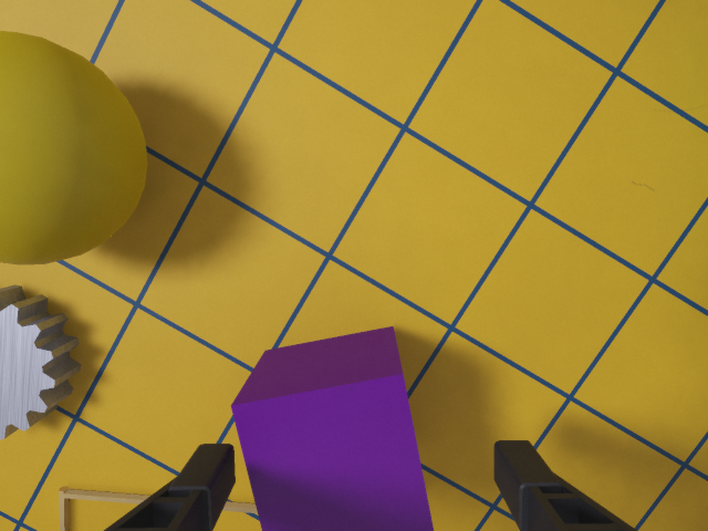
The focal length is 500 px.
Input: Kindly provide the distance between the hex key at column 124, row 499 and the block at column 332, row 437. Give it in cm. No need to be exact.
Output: 9 cm.
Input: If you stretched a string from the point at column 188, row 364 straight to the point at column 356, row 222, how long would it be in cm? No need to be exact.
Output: 7 cm.
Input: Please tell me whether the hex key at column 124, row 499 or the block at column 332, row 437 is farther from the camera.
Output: The hex key.
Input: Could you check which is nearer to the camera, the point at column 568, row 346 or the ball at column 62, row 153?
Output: The ball at column 62, row 153.
